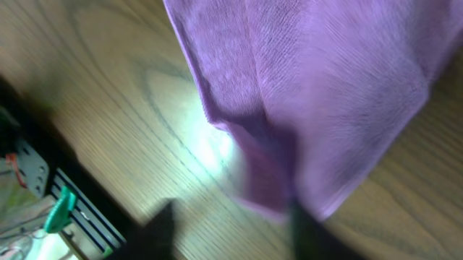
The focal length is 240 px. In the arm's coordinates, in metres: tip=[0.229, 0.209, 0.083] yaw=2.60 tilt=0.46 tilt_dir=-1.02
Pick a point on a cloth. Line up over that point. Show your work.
Cloth: at (315, 71)
Going straight down, the gripper lands at: (279, 150)
Offset right in the image ~ 0.022 m
Offset up in the image ~ 0.059 m
Image right, in the arm's axes = (cos(yaw), sin(yaw)) = (cos(2.60), sin(2.60)) = (-0.857, 0.516)
Image up, in the arm's axes = (-sin(yaw), cos(yaw)) = (-0.516, -0.857)
Move = offset right * image right + offset up * image up = 0.022 * (-0.857, 0.516) + 0.059 * (-0.516, -0.857) = (-0.049, -0.039) m
Goal = tip + move = (0.229, 0.209) + (-0.049, -0.039) = (0.180, 0.170) m
Distance to move = sqrt((-0.049)**2 + (-0.039)**2) = 0.063 m
Lined up already (within 0.02 m)? 0.063 >= 0.02, so no
